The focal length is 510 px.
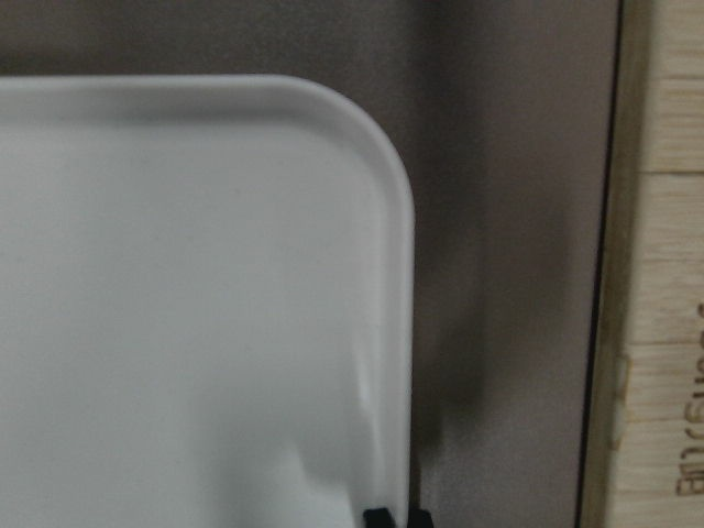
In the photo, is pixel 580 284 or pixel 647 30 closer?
pixel 647 30

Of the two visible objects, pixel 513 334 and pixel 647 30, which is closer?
pixel 647 30

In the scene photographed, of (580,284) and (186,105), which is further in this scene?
(580,284)

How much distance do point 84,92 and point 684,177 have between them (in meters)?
0.152

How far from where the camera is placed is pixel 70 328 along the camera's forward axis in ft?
0.449

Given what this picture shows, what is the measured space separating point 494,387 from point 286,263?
7.3 cm

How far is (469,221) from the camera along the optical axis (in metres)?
0.143

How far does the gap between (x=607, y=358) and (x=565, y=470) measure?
0.042 metres

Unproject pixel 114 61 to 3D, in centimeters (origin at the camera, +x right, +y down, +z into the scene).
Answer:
(-6.0, -5.1, 12.8)

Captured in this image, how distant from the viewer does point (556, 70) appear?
0.448 feet

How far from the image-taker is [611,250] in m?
0.141

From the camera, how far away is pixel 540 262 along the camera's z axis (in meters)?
0.146

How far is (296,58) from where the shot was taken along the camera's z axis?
0.132 metres

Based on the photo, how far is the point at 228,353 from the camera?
141mm

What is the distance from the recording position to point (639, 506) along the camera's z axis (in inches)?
5.74

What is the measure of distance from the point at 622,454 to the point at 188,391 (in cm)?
12.2

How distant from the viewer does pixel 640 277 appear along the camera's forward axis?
13.2 cm

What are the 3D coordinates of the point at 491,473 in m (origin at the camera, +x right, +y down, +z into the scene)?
(0.043, 0.066, 0.158)

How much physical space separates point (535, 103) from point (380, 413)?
97 mm

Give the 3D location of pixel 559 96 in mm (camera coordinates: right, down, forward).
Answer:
(56, -45, 138)
